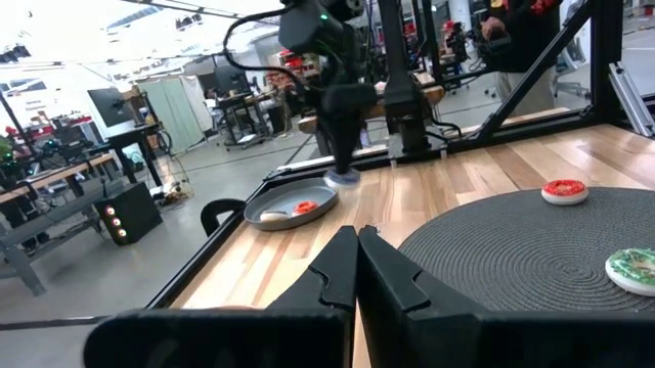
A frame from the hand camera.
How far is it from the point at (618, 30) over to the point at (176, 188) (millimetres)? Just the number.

4082

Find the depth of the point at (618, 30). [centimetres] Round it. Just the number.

62

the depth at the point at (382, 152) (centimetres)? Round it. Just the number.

81

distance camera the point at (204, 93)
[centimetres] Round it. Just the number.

493

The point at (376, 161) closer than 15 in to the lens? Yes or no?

No

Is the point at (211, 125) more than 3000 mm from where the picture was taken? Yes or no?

Yes

